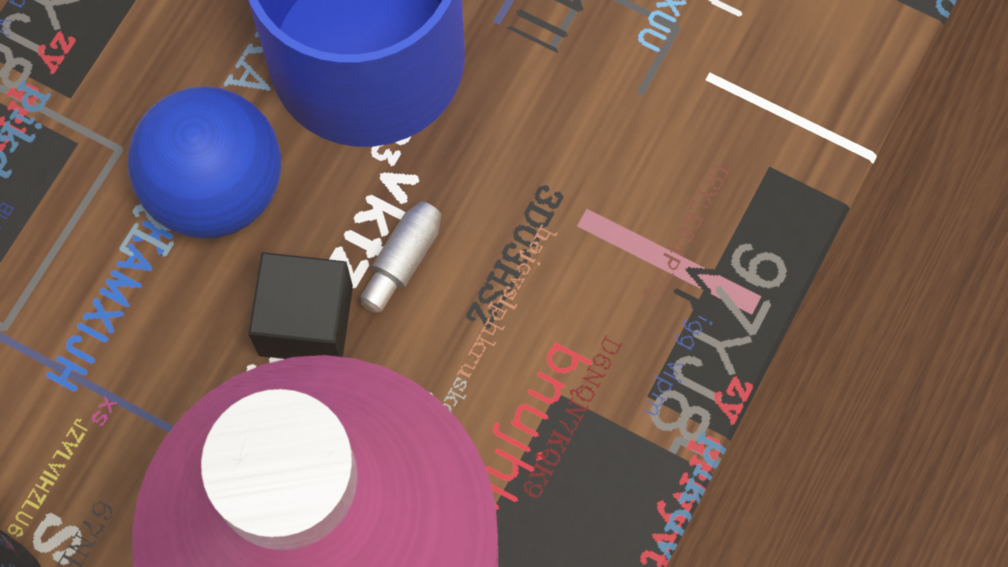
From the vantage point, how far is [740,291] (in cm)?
70.8

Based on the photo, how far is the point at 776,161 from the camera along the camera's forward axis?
724 mm

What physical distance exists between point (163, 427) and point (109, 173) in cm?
10.5

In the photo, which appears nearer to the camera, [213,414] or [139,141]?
[213,414]

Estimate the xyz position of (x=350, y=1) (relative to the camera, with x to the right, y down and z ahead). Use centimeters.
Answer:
(-6.2, -11.3, 74.1)

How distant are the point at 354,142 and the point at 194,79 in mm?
71

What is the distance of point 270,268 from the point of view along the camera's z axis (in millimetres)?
678

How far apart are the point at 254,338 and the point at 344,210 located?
0.07 metres

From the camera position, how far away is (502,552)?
0.68 meters

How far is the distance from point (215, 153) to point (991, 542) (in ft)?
3.24

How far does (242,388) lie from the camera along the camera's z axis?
44.0 centimetres

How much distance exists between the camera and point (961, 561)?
4.849 feet

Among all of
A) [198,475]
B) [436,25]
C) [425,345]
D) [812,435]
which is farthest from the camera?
[812,435]

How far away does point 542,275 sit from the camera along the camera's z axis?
71.0 cm

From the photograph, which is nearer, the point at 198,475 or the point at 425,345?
the point at 198,475

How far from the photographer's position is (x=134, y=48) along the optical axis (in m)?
0.74

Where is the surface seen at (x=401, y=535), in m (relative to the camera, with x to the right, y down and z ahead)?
(-0.023, 0.056, 0.408)
